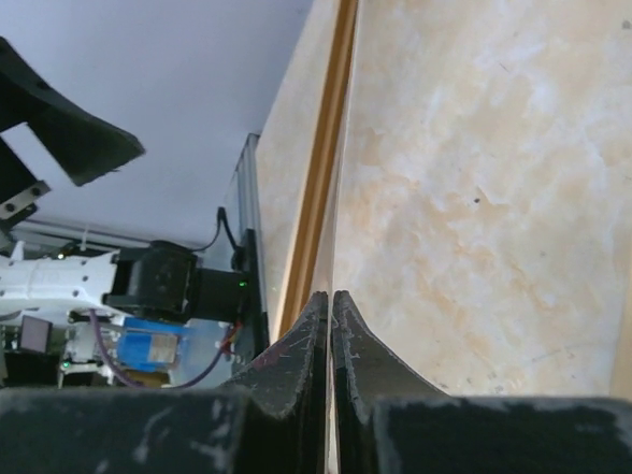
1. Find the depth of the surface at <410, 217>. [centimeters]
It's 28.9 centimeters away.
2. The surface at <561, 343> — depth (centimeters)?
About 17.2 centimeters.
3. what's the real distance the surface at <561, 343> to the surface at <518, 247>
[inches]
Straight line: 1.8 inches.
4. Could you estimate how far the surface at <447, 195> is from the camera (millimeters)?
Estimated at 257 millimeters.
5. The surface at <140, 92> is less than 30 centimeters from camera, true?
No.
